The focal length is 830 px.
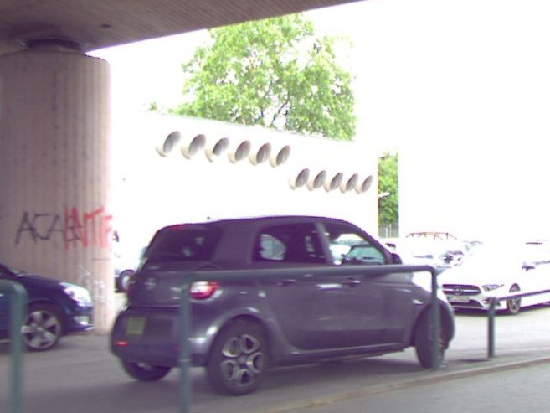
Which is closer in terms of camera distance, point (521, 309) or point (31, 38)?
point (31, 38)

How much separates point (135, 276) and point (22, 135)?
6.32 meters

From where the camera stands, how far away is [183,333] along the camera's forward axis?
684 cm

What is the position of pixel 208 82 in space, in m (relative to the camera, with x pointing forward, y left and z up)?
(60.29, 4.85, 8.63)

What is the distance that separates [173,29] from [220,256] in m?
7.85

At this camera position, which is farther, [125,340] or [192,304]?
[125,340]

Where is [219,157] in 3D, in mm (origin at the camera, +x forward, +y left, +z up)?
(38050, 2523, 2185)

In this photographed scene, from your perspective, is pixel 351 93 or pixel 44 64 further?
pixel 351 93

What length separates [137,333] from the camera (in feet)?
24.4

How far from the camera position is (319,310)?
24.6 ft

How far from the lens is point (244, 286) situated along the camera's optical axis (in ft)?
23.1

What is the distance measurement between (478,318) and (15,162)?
8.95 m

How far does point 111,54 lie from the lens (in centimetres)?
1400

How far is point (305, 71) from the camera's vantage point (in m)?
58.9

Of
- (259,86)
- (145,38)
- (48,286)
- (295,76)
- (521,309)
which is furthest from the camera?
(259,86)

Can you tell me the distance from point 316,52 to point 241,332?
168 ft

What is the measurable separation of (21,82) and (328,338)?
7.81 m

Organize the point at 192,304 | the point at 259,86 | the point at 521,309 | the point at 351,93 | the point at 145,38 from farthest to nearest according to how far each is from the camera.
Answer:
the point at 259,86
the point at 351,93
the point at 521,309
the point at 145,38
the point at 192,304

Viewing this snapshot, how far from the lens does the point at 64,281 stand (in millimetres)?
11313

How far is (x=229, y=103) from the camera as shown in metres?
56.7

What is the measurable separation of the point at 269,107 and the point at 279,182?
18.5 meters

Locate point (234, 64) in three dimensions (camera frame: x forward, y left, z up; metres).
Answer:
(57.35, 2.77, 9.39)

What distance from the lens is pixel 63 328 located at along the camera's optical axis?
1125cm
